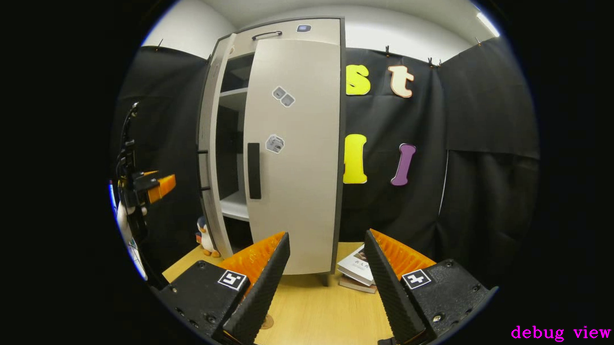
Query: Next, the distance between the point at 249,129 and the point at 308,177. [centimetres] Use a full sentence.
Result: A straight line from the point at 249,129 to the point at 308,177 would be 19.5 centimetres long.
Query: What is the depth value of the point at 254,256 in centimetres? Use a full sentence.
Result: The point at 254,256 lies at roughly 10.5 centimetres from the camera.
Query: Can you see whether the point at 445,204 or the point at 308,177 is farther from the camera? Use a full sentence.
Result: Of the point at 445,204 and the point at 308,177, the one farther from the camera is the point at 445,204.
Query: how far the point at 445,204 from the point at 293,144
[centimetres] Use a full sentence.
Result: The segment joining the point at 445,204 and the point at 293,144 has a length of 111.3 centimetres.
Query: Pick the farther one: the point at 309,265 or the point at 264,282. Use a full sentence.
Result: When the point at 309,265 and the point at 264,282 are compared by camera distance, the farther is the point at 309,265.
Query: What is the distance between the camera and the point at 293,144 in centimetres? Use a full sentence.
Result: Looking through the camera, the point at 293,144 is about 39.5 centimetres away.
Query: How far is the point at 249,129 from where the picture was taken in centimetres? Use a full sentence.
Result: As far as I can tell, the point at 249,129 is 38.1 centimetres from the camera.
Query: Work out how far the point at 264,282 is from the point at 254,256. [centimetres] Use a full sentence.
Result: A straight line from the point at 264,282 to the point at 254,256 would be 3.1 centimetres long.
